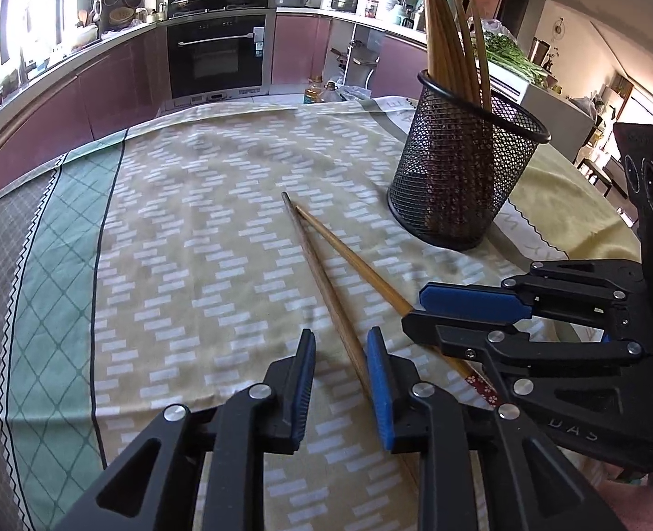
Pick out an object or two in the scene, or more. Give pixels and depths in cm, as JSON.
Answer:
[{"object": "desk", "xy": [198, 224], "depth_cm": 16.5}]

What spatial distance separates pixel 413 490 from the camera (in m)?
0.090

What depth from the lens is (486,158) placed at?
0.125m

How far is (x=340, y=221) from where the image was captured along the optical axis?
7.11 inches

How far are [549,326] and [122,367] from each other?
0.253 m

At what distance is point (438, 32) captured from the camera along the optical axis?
0.125 m

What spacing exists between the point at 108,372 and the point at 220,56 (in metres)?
2.335

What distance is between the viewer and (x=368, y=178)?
21.3 cm

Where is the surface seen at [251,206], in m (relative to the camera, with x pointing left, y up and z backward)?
(0.049, 0.038, -0.180)

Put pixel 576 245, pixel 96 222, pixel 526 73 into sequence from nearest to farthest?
pixel 96 222 < pixel 576 245 < pixel 526 73

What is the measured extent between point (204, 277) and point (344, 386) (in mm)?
90

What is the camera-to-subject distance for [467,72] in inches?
5.69

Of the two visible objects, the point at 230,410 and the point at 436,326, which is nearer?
the point at 230,410

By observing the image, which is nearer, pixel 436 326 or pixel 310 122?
pixel 436 326

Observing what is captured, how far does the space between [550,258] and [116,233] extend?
325 mm

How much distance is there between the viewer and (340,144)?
0.788ft

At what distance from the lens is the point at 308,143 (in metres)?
0.237

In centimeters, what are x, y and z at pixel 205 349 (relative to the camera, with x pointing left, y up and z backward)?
(5.7, -3.9, -12.1)
